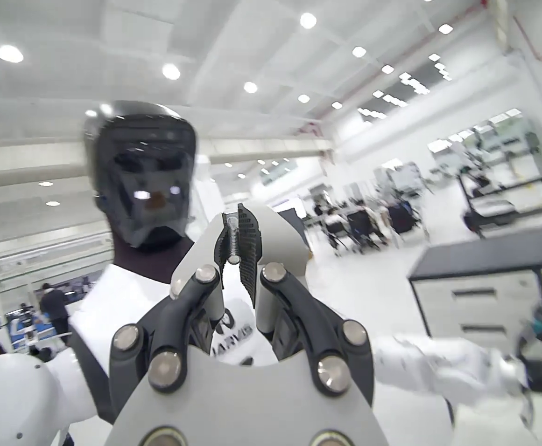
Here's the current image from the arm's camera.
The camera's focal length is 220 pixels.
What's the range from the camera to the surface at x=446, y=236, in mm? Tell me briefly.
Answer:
Relative to the camera, the surface at x=446, y=236 sits at a depth of 3644 mm.
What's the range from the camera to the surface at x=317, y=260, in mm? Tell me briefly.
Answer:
Relative to the camera, the surface at x=317, y=260 sits at a depth of 5137 mm.
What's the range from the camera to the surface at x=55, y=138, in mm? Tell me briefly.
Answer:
Relative to the camera, the surface at x=55, y=138 sits at a depth of 3277 mm.
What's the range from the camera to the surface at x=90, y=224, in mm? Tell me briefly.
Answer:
Relative to the camera, the surface at x=90, y=224 sits at a depth of 4836 mm.
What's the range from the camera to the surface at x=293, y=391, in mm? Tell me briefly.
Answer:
Relative to the camera, the surface at x=293, y=391 sits at a depth of 55 mm.
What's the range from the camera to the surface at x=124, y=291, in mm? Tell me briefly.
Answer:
Relative to the camera, the surface at x=124, y=291 sits at a depth of 292 mm.
